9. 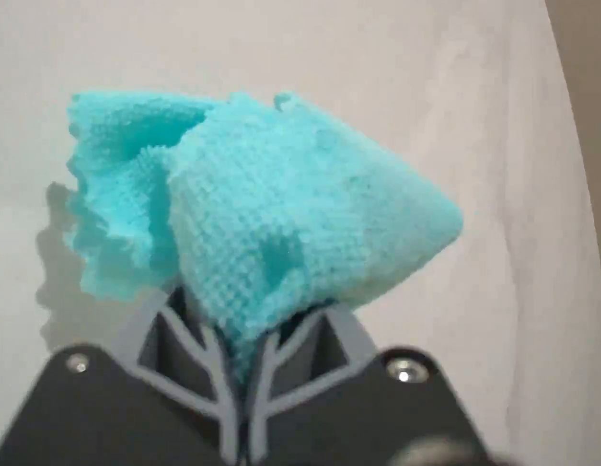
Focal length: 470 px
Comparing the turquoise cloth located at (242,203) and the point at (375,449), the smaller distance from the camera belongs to the point at (375,449).
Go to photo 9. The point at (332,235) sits 3.5 in from the camera.
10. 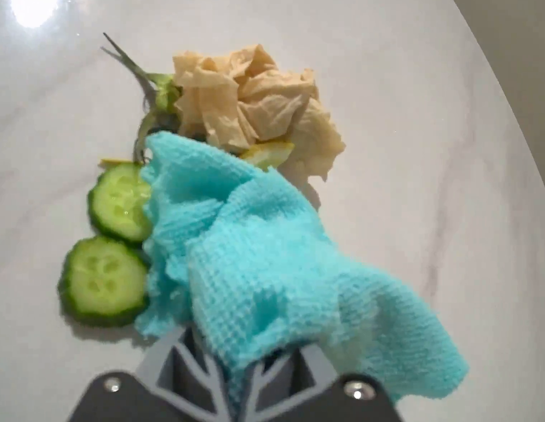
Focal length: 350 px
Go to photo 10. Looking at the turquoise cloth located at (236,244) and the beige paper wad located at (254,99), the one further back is the beige paper wad.
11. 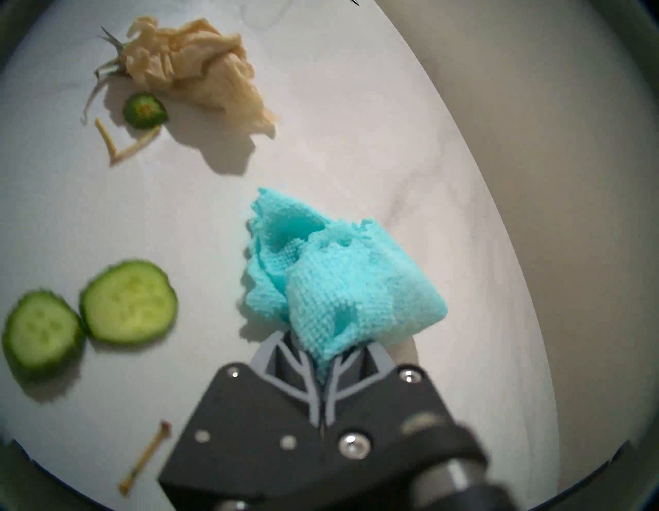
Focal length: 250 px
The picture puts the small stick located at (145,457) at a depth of 2.5 in.
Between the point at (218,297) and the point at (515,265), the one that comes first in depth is the point at (218,297).
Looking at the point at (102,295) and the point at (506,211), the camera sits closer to the point at (102,295).
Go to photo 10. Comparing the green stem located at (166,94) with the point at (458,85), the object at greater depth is the point at (458,85).
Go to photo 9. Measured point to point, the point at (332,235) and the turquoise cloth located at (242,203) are 0.7 in apart.
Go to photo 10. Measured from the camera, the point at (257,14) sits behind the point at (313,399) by 5.0 in.
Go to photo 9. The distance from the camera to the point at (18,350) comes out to 5.1 in.
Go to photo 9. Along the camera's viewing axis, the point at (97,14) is 5.8 in out.
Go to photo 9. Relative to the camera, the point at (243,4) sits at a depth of 7.8 in.
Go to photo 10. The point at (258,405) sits 2.7 in from the camera.
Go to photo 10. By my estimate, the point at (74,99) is 4.3 in from the camera.
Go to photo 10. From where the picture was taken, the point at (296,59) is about 8.0 in away.
